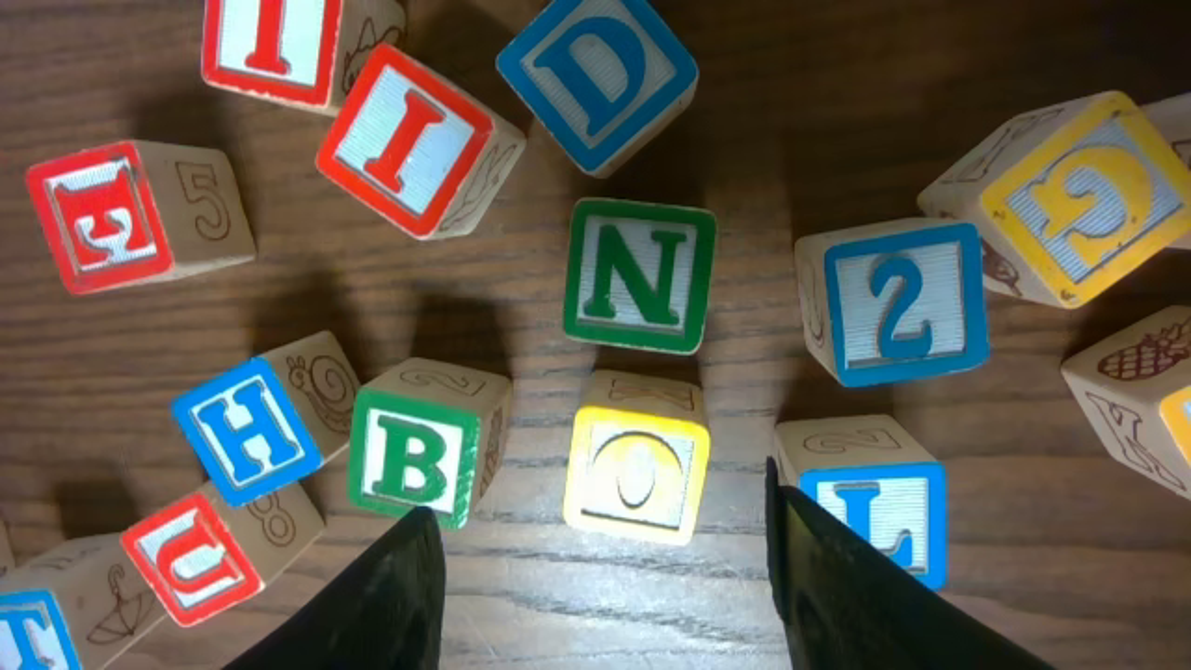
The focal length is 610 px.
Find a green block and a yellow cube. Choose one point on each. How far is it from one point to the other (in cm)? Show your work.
Green block: at (642, 244), depth ~ 12.2 cm
Yellow cube: at (639, 440), depth ~ 12.9 cm
Offset across the image ~ 4.1 cm
Depth offset = 12.9 - 12.2 = 0.7 cm
Total distance = sqrt(offset across the image**2 + depth offset**2) = sqrt(4.1**2 + 0.7**2) = 4.2 cm
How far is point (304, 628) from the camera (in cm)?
6.3
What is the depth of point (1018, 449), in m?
0.15
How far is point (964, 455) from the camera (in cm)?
15.3
